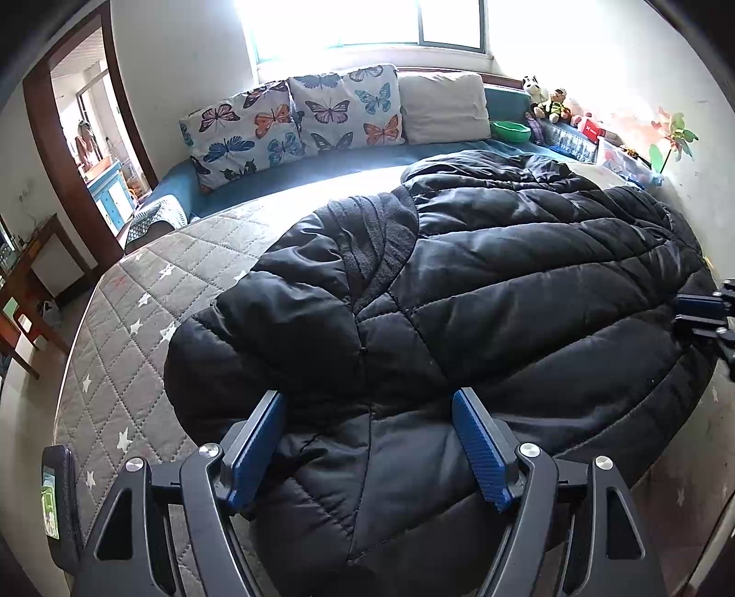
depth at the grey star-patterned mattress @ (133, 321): 0.27 m
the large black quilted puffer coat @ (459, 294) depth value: 0.13 m
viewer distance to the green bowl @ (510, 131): 1.29 m
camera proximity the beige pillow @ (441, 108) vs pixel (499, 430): pixel (499, 430)
